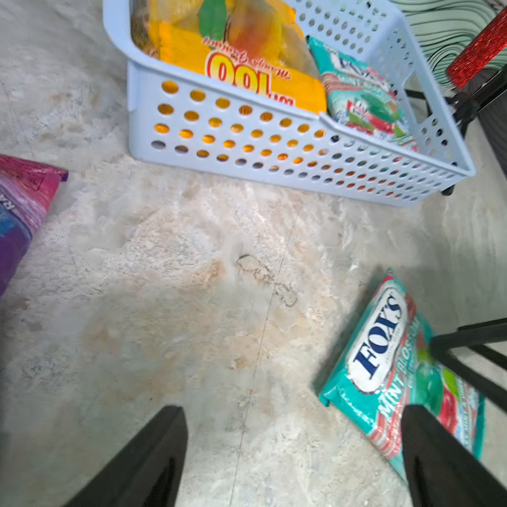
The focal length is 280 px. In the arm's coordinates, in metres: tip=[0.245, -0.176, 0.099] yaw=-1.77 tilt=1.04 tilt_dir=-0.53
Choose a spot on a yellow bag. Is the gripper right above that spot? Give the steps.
Yellow bag: at (237, 41)
Where the gripper would land: (211, 418)
Gap right in the image ≈ -0.032 m, ignoring height (the point only appears right of the landing spot because of the viewpoint)
Gap up in the image ≈ 0.235 m
Image right, in the arm's axes = (cos(yaw), sin(yaw)) = (cos(-1.77), sin(-1.77)) = (-0.198, -0.980)
Image up, in the arm's axes = (-sin(yaw), cos(yaw)) = (0.980, -0.198)
Move = gap right × image right + gap up × image up = -0.032 × (-0.198, -0.980) + 0.235 × (0.980, -0.198) = (0.237, -0.015) m
New position = tip + move = (0.245, -0.176) + (0.237, -0.015) = (0.482, -0.191) m
Distance to move = √(0.237² + (-0.015)²) = 0.237 m
Lined up (within 0.02 m)? 0.237 ≥ 0.02, so no
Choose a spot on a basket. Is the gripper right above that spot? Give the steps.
Basket: at (206, 125)
Where the gripper would land: (211, 418)
Gap right in the image ≈ -0.041 m
Gap up in the image ≈ 0.156 m
Image right, in the arm's axes = (cos(yaw), sin(yaw)) = (cos(-1.77), sin(-1.77)) = (-0.198, -0.980)
Image up, in the arm's axes = (-sin(yaw), cos(yaw)) = (0.980, -0.198)
Move = gap right × image right + gap up × image up = -0.041 × (-0.198, -0.980) + 0.156 × (0.980, -0.198) = (0.161, 0.009) m
New position = tip + move = (0.245, -0.176) + (0.161, 0.009) = (0.406, -0.167) m
Distance to move = √(0.161² + 0.009²) = 0.161 m
Lined up (within 0.02 m)? 0.161 ≥ 0.02, so no
